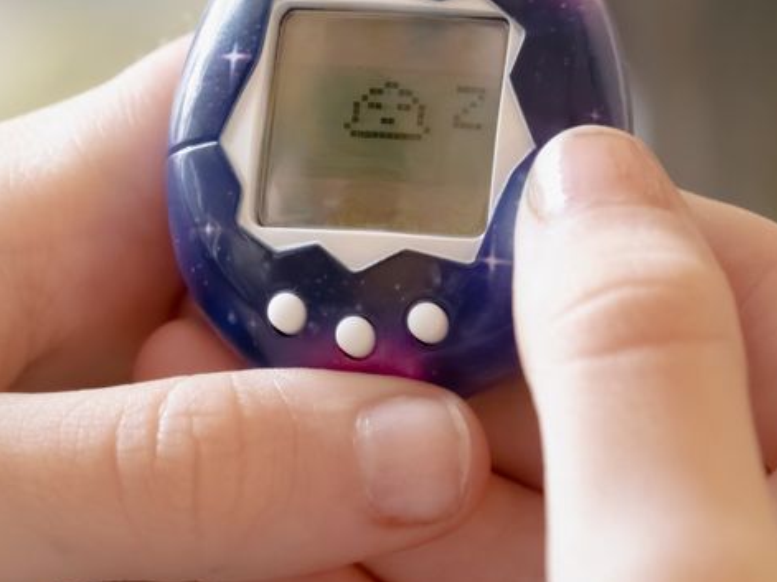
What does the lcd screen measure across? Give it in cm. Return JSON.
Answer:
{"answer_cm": 2.3}
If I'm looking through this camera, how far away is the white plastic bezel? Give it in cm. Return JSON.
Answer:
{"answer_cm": 25.8}
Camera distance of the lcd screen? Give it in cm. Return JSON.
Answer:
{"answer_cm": 26.2}
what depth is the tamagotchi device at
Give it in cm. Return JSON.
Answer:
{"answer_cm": 26.2}
